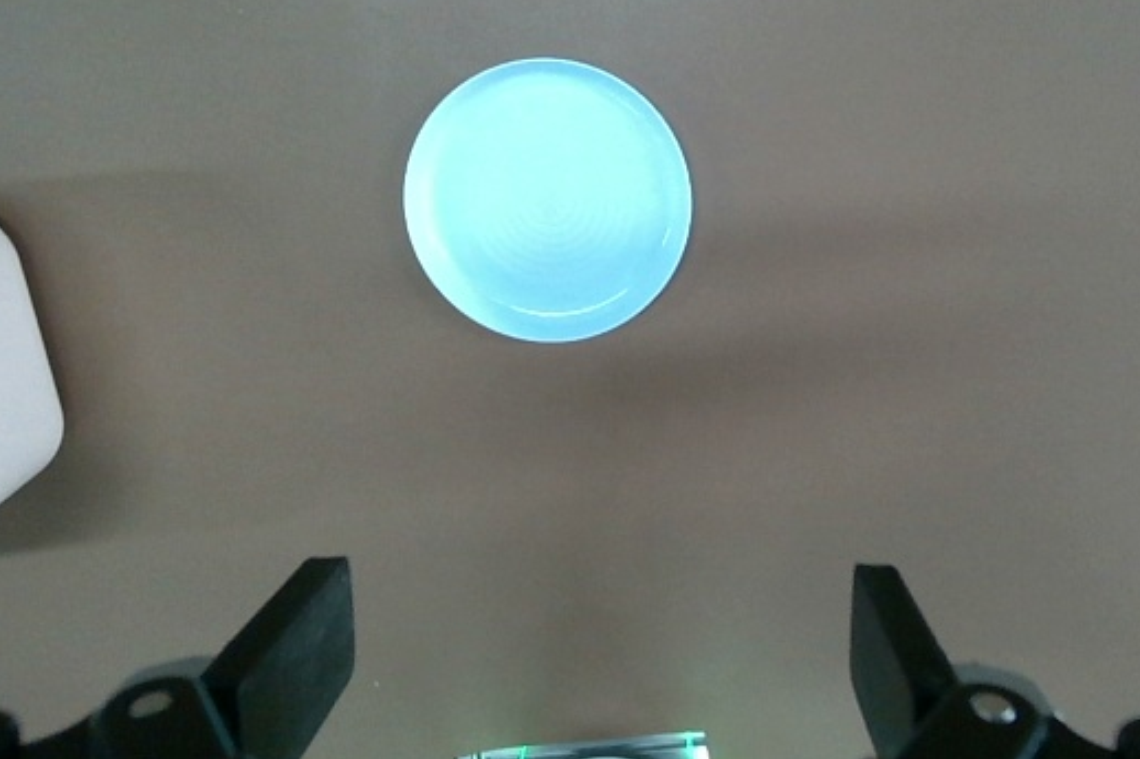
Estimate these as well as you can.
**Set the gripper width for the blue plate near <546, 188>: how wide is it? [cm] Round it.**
The real width of the blue plate near <546, 188> is roughly 18 cm.

